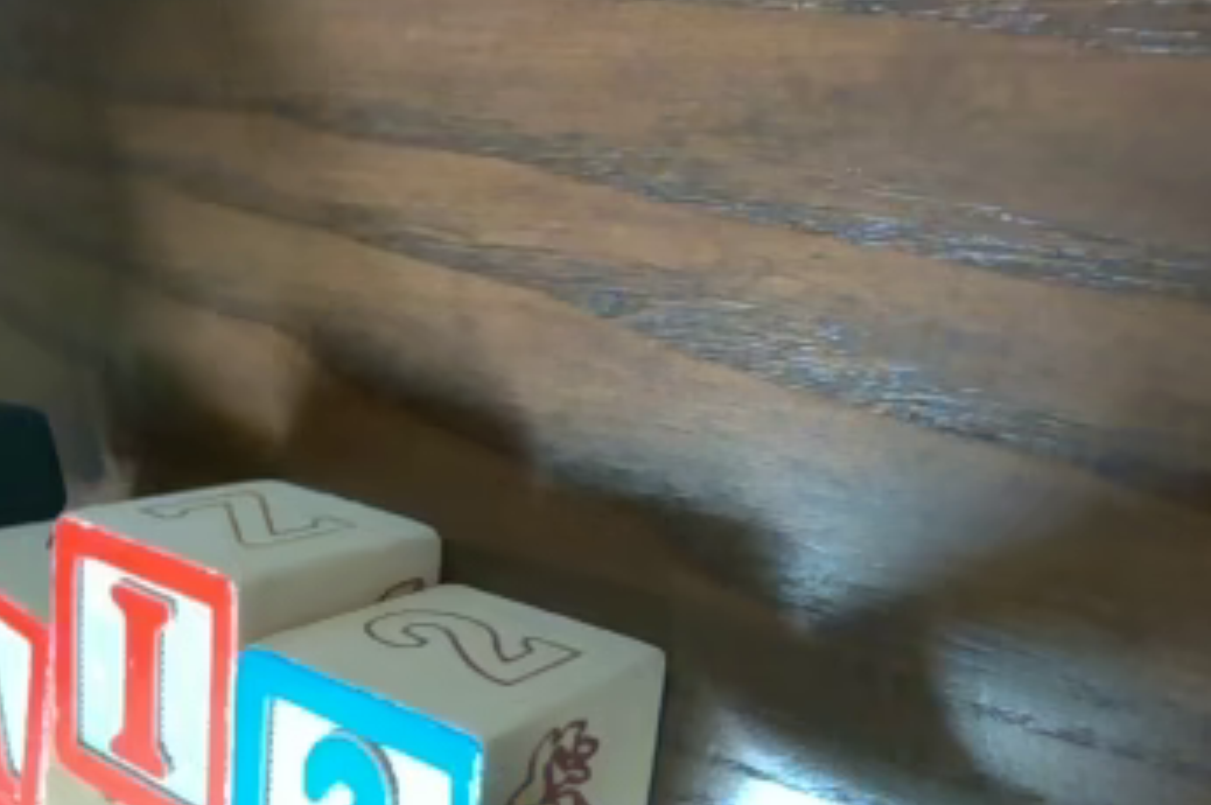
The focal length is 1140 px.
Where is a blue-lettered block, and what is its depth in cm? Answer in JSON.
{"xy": [449, 712], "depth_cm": 9.2}
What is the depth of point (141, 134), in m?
0.15
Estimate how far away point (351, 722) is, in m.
0.10
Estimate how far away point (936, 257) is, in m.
0.09
